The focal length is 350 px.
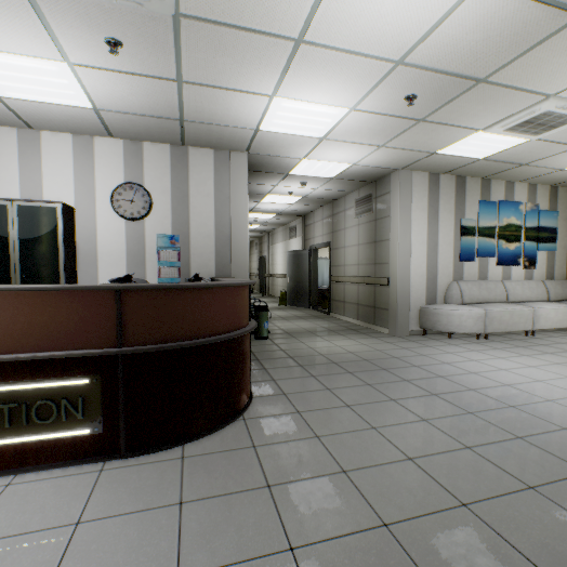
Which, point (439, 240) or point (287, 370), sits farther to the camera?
point (439, 240)

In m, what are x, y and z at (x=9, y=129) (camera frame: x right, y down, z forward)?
(-3.80, -2.14, 5.13)

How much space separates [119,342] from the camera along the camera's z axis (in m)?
2.39

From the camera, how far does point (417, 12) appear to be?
2.66m

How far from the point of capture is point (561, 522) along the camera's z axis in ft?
5.52

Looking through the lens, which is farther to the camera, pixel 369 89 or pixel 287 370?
pixel 287 370

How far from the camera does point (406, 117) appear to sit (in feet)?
14.7

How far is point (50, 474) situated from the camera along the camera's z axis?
7.47 ft

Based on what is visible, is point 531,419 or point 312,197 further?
point 312,197

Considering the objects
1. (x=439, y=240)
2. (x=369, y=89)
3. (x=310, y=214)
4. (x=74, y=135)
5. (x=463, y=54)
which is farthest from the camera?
(x=310, y=214)

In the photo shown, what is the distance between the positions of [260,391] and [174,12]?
344 centimetres

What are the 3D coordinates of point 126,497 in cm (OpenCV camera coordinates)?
(-90, 123, 202)

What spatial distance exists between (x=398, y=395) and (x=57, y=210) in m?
4.87

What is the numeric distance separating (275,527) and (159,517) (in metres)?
0.62

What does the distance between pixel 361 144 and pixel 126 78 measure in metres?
3.33

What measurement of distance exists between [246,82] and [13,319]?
10.1 feet

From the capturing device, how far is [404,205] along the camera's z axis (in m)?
6.73

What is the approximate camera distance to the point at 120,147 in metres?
5.48

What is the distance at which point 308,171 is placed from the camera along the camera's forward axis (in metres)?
6.95

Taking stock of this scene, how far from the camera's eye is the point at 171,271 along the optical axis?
5.70 m

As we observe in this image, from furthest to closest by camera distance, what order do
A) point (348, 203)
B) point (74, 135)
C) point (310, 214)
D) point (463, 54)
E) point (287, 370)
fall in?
point (310, 214)
point (348, 203)
point (74, 135)
point (287, 370)
point (463, 54)

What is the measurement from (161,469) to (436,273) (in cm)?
634

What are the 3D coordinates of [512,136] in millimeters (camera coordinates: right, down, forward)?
(3320, -2115, 4868)
